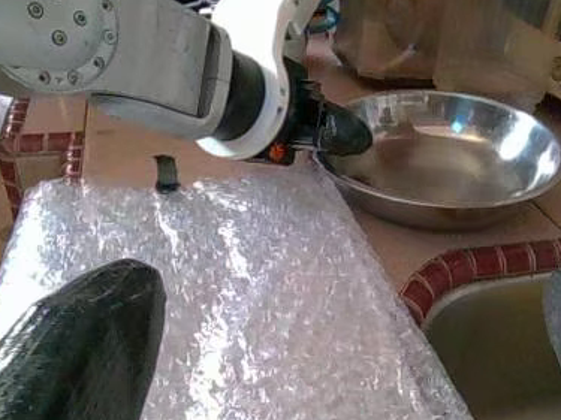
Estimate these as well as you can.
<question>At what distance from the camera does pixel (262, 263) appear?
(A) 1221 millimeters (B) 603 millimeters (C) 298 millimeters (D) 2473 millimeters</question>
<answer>(C)</answer>
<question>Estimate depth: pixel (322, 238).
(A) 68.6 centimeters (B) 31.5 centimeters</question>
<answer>(B)</answer>
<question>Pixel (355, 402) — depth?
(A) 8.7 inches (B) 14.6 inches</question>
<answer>(A)</answer>
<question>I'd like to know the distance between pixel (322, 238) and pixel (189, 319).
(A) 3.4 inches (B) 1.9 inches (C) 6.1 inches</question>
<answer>(A)</answer>
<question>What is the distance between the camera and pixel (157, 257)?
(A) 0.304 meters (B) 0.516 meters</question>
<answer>(A)</answer>
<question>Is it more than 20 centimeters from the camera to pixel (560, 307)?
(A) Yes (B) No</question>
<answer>(B)</answer>
